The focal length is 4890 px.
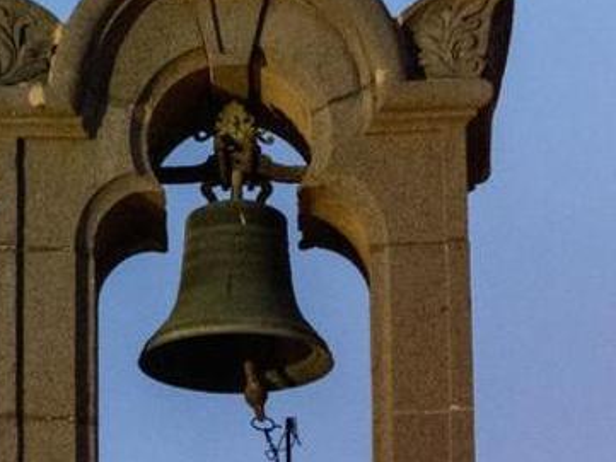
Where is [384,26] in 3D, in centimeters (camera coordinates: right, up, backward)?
(36, 95, -2273)

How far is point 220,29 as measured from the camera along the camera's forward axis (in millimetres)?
22944

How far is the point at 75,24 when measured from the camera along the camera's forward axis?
2276 cm

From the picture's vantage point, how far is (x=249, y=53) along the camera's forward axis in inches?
903

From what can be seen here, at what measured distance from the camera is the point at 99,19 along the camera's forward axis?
74.8 ft

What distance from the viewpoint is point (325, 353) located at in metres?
23.4

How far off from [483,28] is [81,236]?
2.12 meters

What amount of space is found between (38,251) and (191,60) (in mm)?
1213

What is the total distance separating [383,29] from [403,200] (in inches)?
32.2

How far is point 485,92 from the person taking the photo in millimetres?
22627

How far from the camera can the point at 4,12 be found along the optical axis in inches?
902

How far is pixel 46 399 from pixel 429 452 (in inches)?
69.0

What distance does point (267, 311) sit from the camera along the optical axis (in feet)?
75.9

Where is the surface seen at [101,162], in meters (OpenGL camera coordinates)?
(-0.96, 0.32, -22.72)

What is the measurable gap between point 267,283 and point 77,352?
1305mm

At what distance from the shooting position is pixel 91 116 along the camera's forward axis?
74.8ft

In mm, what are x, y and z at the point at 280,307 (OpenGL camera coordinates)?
(-129, -364, -23193)

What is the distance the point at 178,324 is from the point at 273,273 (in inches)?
20.3
